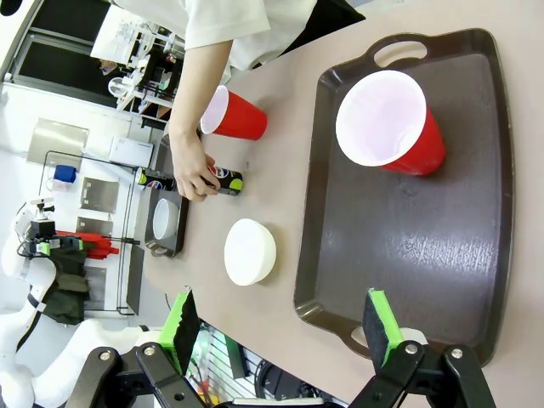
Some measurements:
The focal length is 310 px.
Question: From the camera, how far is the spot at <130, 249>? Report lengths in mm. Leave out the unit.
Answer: 4609

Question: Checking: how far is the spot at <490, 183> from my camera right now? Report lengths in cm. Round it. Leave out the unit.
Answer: 28

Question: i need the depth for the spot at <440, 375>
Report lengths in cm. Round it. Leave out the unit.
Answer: 8

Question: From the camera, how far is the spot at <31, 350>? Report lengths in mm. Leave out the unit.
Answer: 3482

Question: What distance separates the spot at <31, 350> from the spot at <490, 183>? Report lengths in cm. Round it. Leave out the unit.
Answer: 576

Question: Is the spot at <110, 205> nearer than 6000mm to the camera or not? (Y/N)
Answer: Y.

